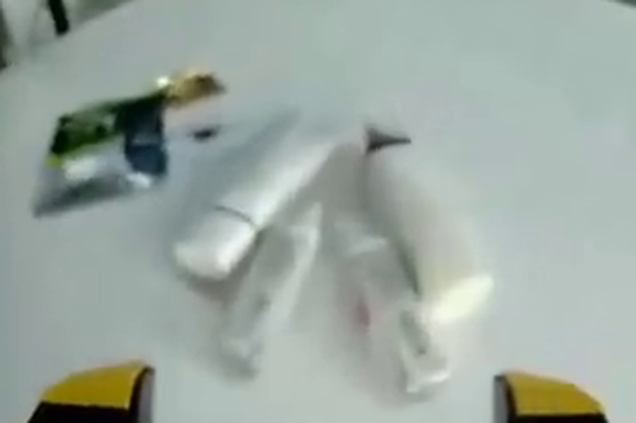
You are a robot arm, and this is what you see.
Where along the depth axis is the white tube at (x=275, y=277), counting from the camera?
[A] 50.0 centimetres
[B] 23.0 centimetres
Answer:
B
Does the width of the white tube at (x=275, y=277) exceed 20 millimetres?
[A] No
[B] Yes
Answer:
B
